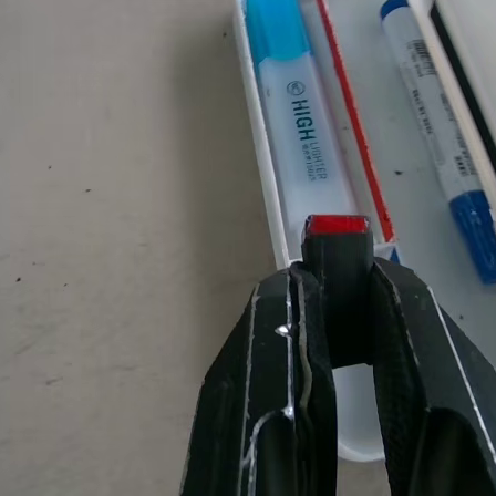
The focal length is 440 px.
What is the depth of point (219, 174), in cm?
17.5
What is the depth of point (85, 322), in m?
0.154
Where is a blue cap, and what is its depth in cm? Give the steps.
Location: (468, 207)
Edges: (465, 192), (495, 283)
Size in the image = sqrt((495 - 465)^2 + (283 - 192)^2) = 96 px
True size ≈ 3.4 cm
Distance = focal length * true size / size in the image = 440 * 3.4 / 96 = 15.6 cm
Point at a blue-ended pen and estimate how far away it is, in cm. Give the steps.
Location: (440, 127)
Edges: (428, 146), (460, 134)
Size in the image = sqrt((460 - 428)^2 + (146 - 134)^2) = 34 px
True size ≈ 1.3 cm
Distance = focal length * true size / size in the image = 440 * 1.3 / 34 = 16.8 cm
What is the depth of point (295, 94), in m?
0.172
